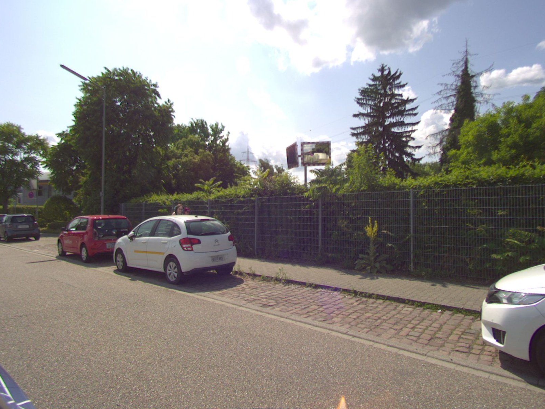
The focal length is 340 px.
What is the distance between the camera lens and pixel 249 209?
11.9m

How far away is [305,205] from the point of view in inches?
411

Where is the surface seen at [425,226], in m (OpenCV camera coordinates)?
(3.67, 0.52, 8.23)

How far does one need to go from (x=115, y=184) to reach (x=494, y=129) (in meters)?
23.8

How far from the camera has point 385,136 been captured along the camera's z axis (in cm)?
4381

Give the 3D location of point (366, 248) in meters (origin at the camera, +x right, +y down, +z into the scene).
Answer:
(2.50, 1.14, 9.08)

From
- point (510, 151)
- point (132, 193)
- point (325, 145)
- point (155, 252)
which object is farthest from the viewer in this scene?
point (132, 193)

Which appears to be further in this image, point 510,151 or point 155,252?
point 510,151

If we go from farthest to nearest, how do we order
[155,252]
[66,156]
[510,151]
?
[66,156]
[510,151]
[155,252]

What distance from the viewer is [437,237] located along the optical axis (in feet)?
26.1

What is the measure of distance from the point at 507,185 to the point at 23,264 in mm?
13154

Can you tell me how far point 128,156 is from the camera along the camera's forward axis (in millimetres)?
24449

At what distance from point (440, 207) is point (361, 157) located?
287cm

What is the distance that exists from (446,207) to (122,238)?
8.21m

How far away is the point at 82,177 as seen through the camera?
26.3m

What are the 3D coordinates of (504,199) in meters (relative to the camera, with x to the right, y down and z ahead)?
(4.85, -0.11, 7.20)

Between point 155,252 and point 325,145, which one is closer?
point 155,252

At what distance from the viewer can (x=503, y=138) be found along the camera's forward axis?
18.7 meters

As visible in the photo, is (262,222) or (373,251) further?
(262,222)

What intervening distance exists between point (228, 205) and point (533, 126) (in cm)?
1644

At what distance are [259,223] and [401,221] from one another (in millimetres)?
4589

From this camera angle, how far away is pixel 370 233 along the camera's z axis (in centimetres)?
840

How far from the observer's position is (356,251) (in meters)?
8.93
